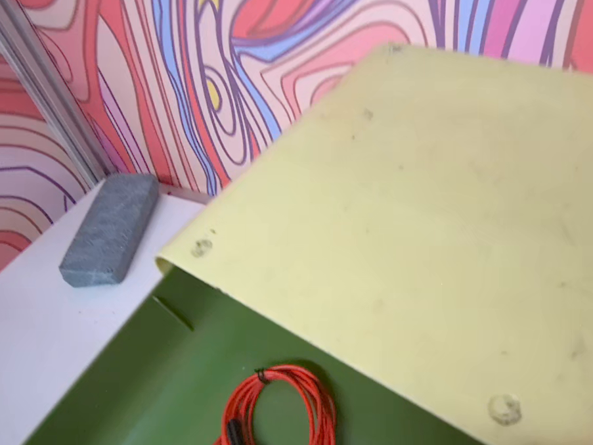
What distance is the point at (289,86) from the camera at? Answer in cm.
47.7 centimeters.

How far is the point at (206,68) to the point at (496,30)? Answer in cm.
31.0 centimeters.

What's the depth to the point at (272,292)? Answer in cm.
17.4 centimeters.

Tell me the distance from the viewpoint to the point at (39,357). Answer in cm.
49.0 centimeters.

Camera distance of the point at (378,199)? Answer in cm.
19.4 centimeters.

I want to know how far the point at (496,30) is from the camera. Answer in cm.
33.8 centimeters.

